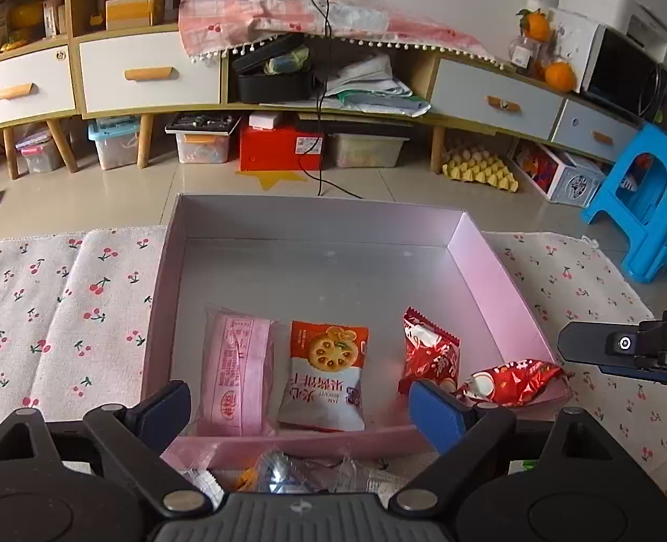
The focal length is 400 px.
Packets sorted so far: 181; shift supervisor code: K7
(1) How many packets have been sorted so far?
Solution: 181 packets
(2) From the camera's point of view, is the shallow pink box near column 489, row 272 or the red packet near column 430, row 352 farther away?
Solution: the shallow pink box
(3) How far is the pink packet near column 239, row 373 from where the picture was taken?
Solution: roughly 199 mm
(4) Is the orange-and-white biscuit packet near column 327, row 376 more distant from the camera than 100 mm? Answer yes or no.
Solution: yes
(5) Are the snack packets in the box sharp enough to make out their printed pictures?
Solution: Yes, fairly sharp
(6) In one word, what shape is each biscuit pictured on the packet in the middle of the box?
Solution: Round
(7) How much larger is the depth of the long TV cabinet near column 144, row 76 than that of the cherry-print cloth near column 11, row 315?
Solution: roughly 564 mm
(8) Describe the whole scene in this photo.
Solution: A black two-fingered gripper reaches toward an open box holding several wrapped snack packets, set on a patterned cloth. Behind it are low cabinets with drawers along the far side of a tiled floor, with storage bins and other items tucked underneath. A plastic stool stands off to the right.
